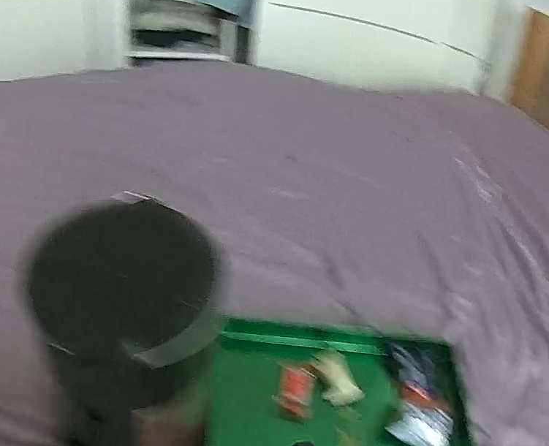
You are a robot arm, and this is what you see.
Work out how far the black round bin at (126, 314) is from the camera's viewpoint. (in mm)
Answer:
roughly 234 millimetres
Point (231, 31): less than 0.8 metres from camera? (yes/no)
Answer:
no
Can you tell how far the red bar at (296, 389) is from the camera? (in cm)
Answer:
roughly 44.9 centimetres
